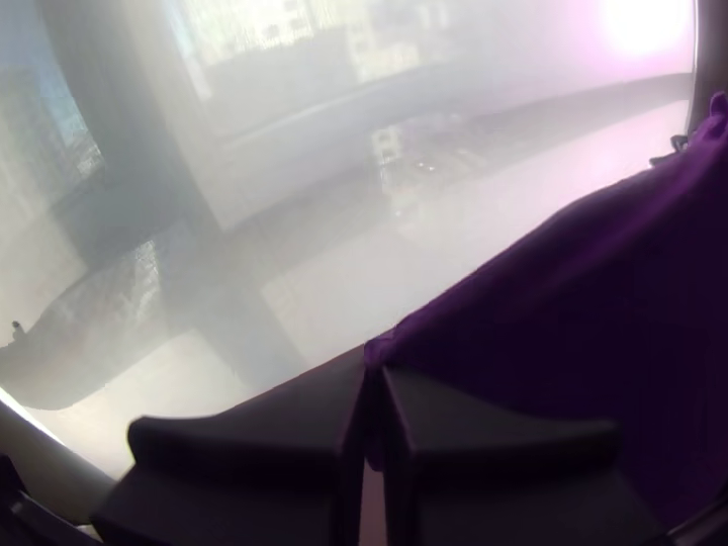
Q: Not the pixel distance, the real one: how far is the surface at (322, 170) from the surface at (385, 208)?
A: Looks like 0.102 meters.
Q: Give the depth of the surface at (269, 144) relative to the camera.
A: The surface at (269, 144) sits about 0.337 meters away.
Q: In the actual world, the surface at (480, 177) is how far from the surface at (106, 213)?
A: Close to 0.480 meters.
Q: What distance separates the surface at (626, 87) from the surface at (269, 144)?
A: Looks like 0.694 meters.
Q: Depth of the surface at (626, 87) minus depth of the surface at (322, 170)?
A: Just about 0.106 meters.
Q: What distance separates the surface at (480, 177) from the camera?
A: 0.470 meters.
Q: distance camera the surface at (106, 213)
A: Roughly 0.292 meters.
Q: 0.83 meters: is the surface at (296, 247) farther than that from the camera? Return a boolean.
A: False
